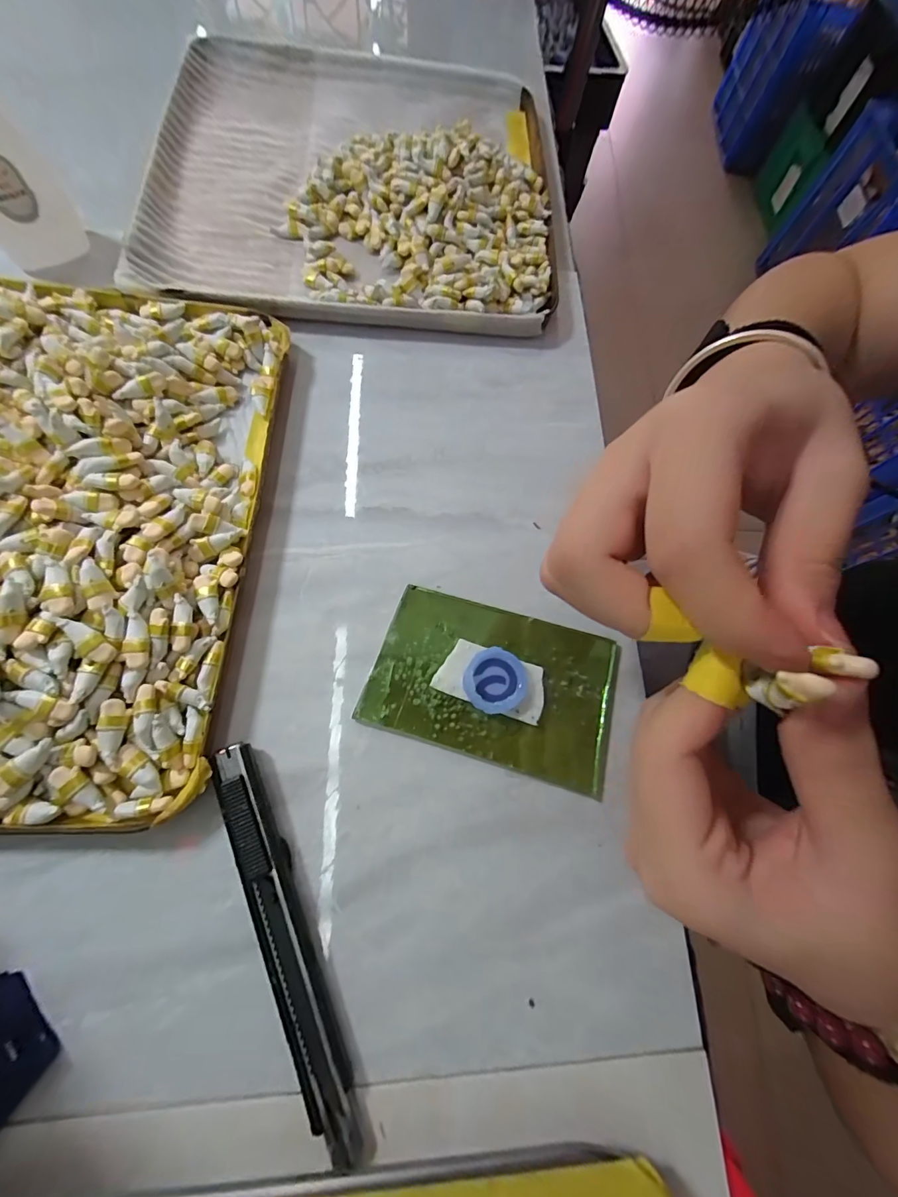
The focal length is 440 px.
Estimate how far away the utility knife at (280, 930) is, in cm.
15.2
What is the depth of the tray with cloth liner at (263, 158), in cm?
28.0
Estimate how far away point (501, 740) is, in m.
0.185
